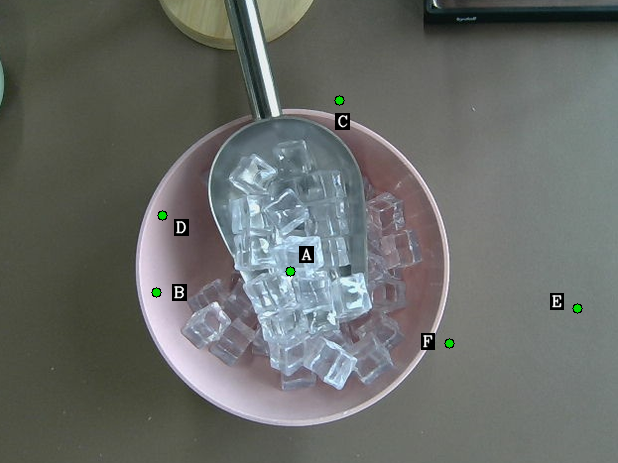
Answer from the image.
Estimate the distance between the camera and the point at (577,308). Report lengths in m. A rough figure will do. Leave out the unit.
0.36

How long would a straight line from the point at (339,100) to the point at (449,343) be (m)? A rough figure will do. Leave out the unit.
0.22

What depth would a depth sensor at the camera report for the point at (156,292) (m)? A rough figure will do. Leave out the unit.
0.31

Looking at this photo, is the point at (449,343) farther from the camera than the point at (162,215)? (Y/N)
Y

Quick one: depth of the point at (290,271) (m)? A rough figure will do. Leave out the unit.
0.29

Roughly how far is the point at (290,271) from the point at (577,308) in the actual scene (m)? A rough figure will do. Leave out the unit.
0.24

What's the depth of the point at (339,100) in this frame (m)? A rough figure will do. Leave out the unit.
0.39

